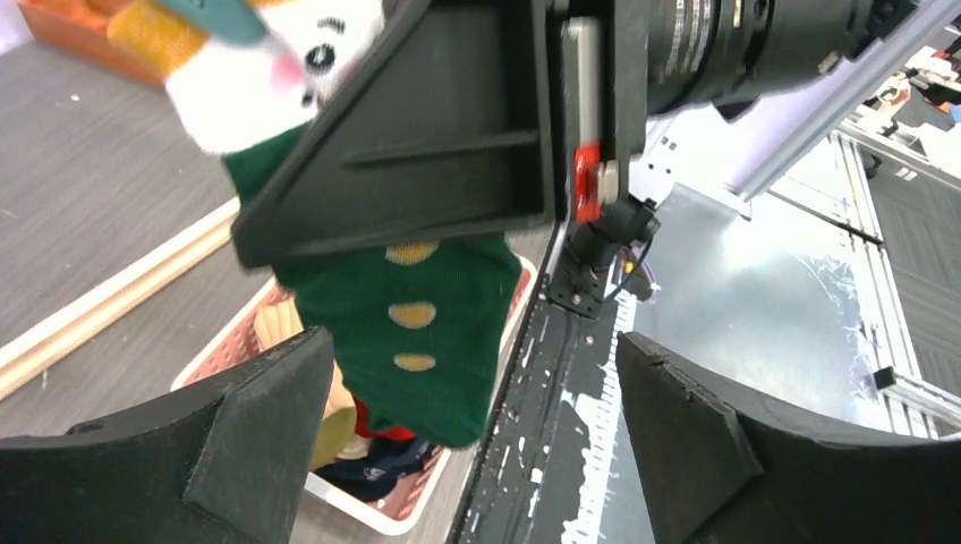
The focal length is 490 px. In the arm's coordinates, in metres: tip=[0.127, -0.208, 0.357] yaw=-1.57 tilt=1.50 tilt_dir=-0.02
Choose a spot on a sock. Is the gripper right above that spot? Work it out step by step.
Sock: at (408, 303)
Spot straight below the gripper: (371, 513)
Error right in the picture ≈ -0.018 m (measured parallel to the ground, though from here the point appears right of the landing spot)
Error up in the picture ≈ 0.021 m
Picture right, in the arm's axes = (cos(yaw), sin(yaw)) = (cos(-1.57), sin(-1.57)) = (0.001, -1.000)
Picture up, in the arm's axes = (-sin(yaw), cos(yaw)) = (1.000, 0.001)
Move = error right * picture right + error up * picture up = -0.018 * (0.001, -1.000) + 0.021 * (1.000, 0.001) = (0.021, 0.018) m
New position = tip + move = (0.127, -0.208) + (0.021, 0.018) = (0.148, -0.190) m
Distance to move = sqrt(0.021^2 + 0.018^2) = 0.028 m
Lined up (within 0.02 m)? 0.028 >= 0.02, so no
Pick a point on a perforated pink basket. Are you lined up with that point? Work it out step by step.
Perforated pink basket: at (224, 348)
Spot straight below the gripper: (371, 513)
Error right in the picture ≈ -0.137 m
Error up in the picture ≈ 0.108 m
Picture right, in the arm's axes = (cos(yaw), sin(yaw)) = (cos(-1.57), sin(-1.57)) = (0.001, -1.000)
Picture up, in the arm's axes = (-sin(yaw), cos(yaw)) = (1.000, 0.001)
Move = error right * picture right + error up * picture up = -0.137 * (0.001, -1.000) + 0.108 * (1.000, 0.001) = (0.108, 0.137) m
New position = tip + move = (0.127, -0.208) + (0.108, 0.137) = (0.235, -0.071) m
Distance to move = sqrt(0.108^2 + 0.137^2) = 0.174 m
Lined up (within 0.02 m)? 0.174 >= 0.02, so no
